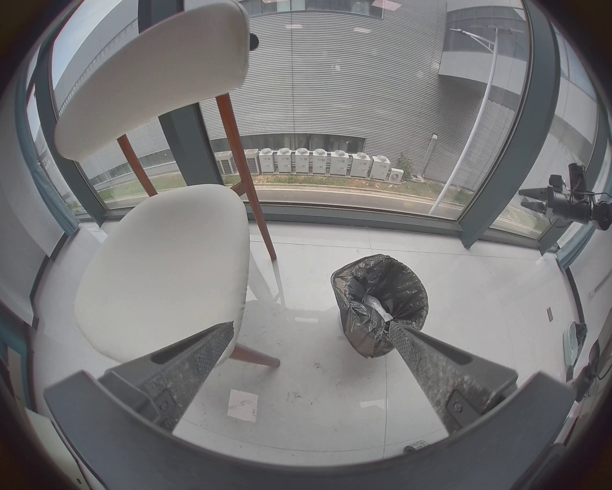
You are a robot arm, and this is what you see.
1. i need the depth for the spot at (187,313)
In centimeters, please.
16.3cm
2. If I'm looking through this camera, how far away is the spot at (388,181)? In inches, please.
27.9in
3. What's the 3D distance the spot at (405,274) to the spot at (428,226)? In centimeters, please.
58.1cm
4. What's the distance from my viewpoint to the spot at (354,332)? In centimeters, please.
32.9cm
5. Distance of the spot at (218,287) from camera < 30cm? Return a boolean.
true
